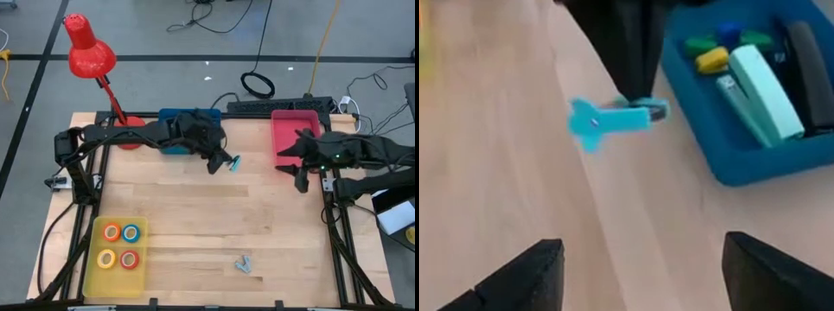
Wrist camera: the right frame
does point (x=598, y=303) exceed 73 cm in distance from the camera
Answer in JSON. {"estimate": false}
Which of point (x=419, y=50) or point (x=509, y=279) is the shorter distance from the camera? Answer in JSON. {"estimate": "point (x=509, y=279)"}
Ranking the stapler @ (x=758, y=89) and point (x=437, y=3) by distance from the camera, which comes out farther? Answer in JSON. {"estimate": "point (x=437, y=3)"}
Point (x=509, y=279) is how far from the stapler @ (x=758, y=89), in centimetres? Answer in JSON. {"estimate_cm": 43.0}
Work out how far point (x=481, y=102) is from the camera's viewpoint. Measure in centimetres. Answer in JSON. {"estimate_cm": 52.1}
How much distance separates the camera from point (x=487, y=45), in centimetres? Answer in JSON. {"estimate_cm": 58.7}
